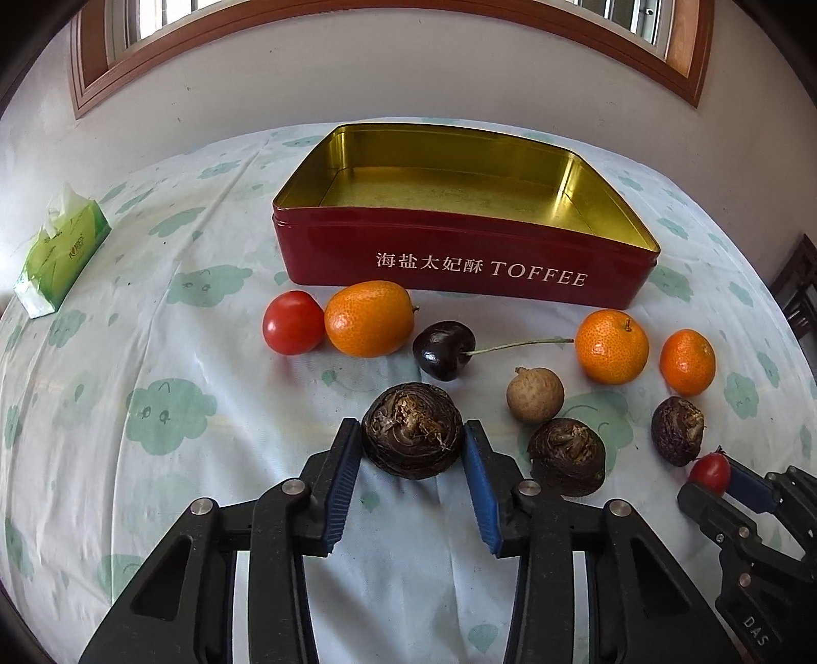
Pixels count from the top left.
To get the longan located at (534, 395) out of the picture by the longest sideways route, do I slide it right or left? left
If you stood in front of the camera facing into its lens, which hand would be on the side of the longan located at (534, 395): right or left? left
